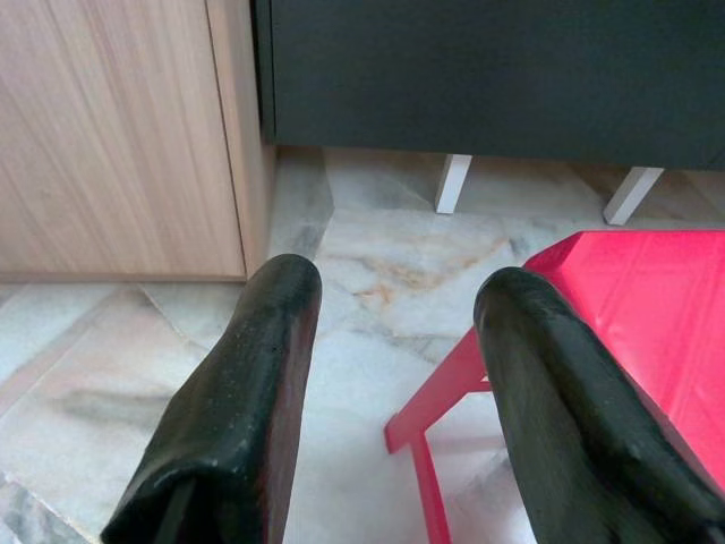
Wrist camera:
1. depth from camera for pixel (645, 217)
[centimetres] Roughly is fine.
103 centimetres
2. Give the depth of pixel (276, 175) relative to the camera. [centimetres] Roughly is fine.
98 centimetres
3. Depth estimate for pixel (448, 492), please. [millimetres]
604 millimetres
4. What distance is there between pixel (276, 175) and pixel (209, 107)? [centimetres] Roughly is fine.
51 centimetres
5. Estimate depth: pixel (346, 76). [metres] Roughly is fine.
0.62 metres
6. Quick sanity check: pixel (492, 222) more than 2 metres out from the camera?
no
